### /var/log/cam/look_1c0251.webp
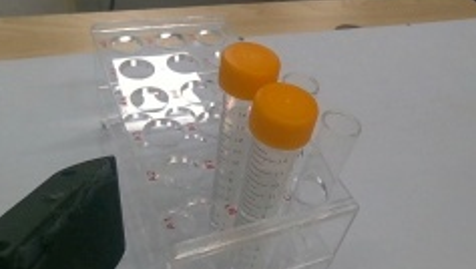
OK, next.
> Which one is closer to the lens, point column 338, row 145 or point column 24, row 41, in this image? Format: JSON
{"value": "point column 338, row 145"}
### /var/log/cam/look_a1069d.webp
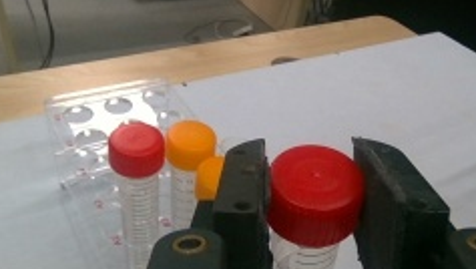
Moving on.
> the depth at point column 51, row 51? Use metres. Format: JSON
{"value_m": 1.731}
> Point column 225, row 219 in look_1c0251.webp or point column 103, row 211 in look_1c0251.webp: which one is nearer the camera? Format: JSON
{"value": "point column 103, row 211 in look_1c0251.webp"}
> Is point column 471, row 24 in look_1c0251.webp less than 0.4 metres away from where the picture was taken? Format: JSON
{"value": false}
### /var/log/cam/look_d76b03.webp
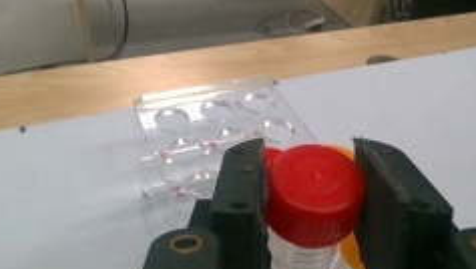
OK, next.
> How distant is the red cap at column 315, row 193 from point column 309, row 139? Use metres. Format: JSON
{"value_m": 0.124}
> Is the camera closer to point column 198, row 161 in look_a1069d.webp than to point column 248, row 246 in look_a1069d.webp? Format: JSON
{"value": false}
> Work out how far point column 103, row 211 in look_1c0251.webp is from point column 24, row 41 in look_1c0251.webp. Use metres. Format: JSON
{"value_m": 0.359}
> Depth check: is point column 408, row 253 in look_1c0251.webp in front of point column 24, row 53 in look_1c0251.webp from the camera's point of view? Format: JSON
{"value": true}
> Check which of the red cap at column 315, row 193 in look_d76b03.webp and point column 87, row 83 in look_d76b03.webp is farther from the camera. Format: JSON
{"value": "point column 87, row 83 in look_d76b03.webp"}
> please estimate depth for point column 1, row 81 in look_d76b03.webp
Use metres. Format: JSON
{"value_m": 0.388}
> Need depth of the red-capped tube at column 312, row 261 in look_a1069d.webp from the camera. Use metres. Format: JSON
{"value_m": 0.103}
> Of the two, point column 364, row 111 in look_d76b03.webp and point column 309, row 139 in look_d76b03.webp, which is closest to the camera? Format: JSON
{"value": "point column 309, row 139 in look_d76b03.webp"}
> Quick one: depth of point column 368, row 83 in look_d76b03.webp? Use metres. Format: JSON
{"value_m": 0.396}
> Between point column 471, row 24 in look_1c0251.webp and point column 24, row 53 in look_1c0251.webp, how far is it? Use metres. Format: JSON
{"value_m": 0.468}
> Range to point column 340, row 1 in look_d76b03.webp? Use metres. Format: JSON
{"value_m": 2.065}
